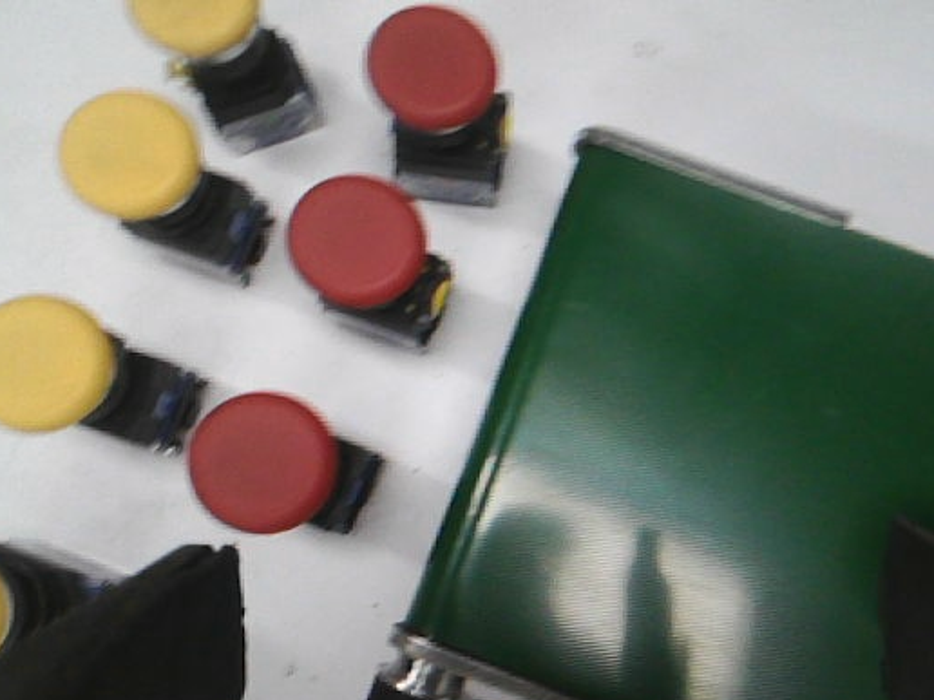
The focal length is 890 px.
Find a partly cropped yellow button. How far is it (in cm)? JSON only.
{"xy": [200, 28], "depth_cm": 25.1}
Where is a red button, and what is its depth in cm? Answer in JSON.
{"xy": [263, 456], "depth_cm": 23.3}
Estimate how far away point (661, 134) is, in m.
0.329
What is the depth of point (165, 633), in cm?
8.1
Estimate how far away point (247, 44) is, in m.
0.267
